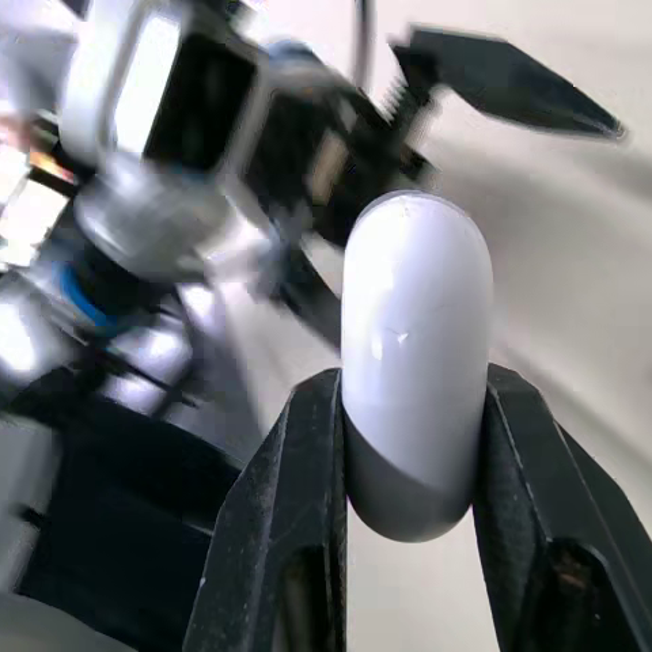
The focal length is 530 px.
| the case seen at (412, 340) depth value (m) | 0.068 |
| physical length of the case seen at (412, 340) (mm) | 49 |
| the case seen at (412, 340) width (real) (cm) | 2.0 |
